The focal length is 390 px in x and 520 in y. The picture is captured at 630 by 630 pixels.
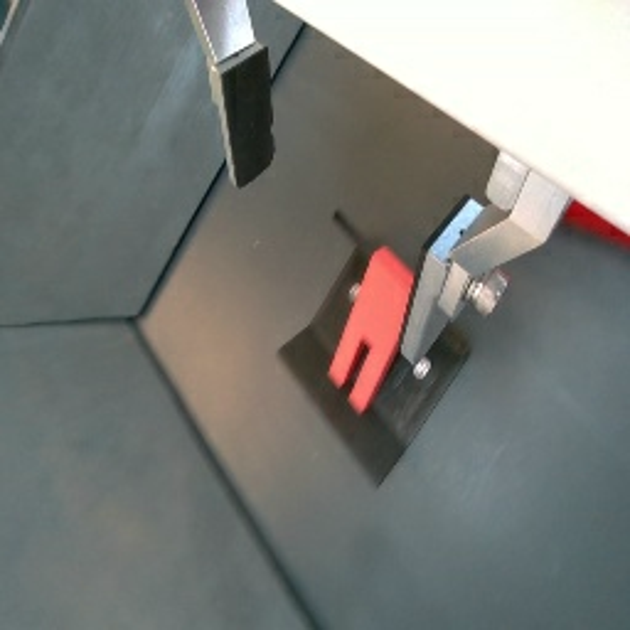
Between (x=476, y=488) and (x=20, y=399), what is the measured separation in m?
0.44

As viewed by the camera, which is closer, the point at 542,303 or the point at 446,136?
the point at 542,303

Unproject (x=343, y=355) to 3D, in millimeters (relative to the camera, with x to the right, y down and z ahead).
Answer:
(30, 25, 320)

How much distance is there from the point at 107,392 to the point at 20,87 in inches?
9.36

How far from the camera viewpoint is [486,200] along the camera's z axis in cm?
31.6

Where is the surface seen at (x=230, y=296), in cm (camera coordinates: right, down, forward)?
(-8.2, -1.5, 40.8)

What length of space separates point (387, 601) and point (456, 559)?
0.06 metres

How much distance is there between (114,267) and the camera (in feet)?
1.41

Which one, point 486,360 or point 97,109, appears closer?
point 486,360

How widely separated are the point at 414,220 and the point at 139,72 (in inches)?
11.48

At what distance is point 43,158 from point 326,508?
15.00 inches

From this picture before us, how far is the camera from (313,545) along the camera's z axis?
0.35m

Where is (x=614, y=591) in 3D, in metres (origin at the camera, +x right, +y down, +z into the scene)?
(0.211, 0.143, 0.263)

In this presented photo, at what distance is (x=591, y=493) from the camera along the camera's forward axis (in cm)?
27.2

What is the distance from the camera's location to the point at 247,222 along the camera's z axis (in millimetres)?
407

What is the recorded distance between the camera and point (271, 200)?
15.65 inches

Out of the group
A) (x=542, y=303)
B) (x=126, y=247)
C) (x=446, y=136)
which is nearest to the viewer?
(x=542, y=303)

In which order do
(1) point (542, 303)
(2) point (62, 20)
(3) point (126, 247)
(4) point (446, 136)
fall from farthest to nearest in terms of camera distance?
(3) point (126, 247), (2) point (62, 20), (4) point (446, 136), (1) point (542, 303)

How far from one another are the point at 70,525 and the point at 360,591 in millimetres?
262

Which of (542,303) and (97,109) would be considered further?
(97,109)

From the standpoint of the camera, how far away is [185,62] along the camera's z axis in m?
0.39

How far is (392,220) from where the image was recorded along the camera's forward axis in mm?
346

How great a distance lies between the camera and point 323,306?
35.8cm
